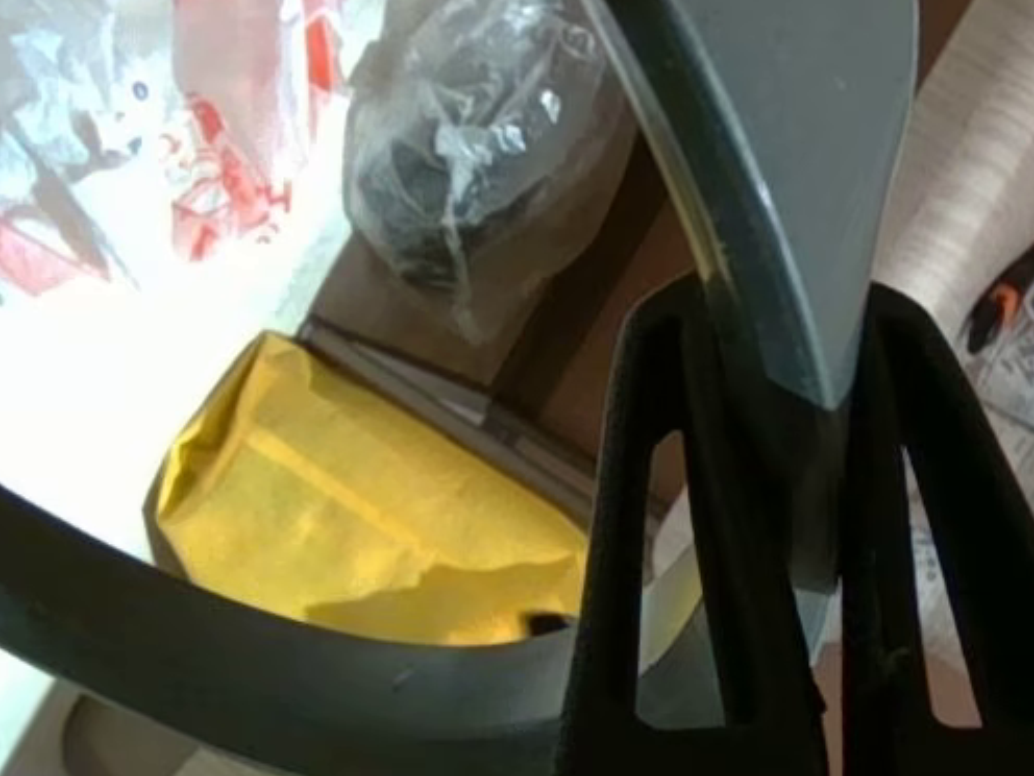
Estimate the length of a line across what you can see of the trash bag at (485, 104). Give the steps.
Physical span ~ 21.0 cm
Opposite edges: (387, 7), (600, 219)
Span in pixels = sqrt((600 - 387)**2 + (219 - 7)**2) = 301 px
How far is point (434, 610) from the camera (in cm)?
83.4
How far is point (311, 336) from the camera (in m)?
0.938
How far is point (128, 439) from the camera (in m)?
0.884
